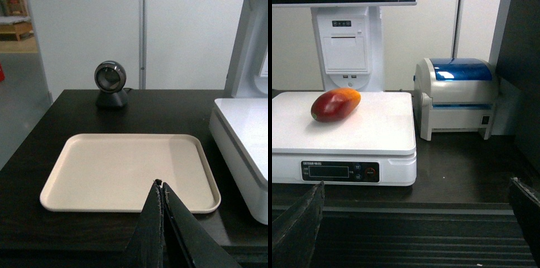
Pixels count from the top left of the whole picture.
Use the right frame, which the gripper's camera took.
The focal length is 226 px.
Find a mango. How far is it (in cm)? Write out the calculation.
Position in the image: (335, 104)
Edge pixels: (331, 90), (341, 120)
Size in pixels = sqrt((341 - 331)**2 + (120 - 90)**2) = 32 px
Physical size ~ 6.0 cm
Depth = focal length * physical size / size in pixels = 226 * 6.0 / 32 = 42.4 cm
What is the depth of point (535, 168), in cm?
45.6
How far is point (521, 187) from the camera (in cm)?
9.2
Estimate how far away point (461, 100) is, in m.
0.50
